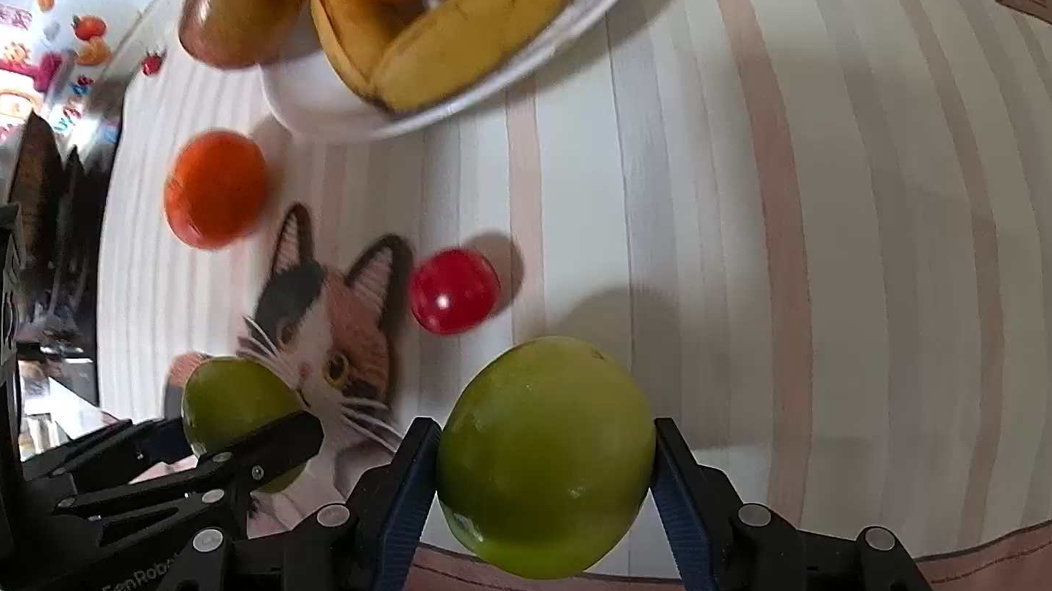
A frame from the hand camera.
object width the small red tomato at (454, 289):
3.0 cm
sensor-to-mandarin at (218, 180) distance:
16.7 cm
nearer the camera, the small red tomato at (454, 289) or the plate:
the small red tomato
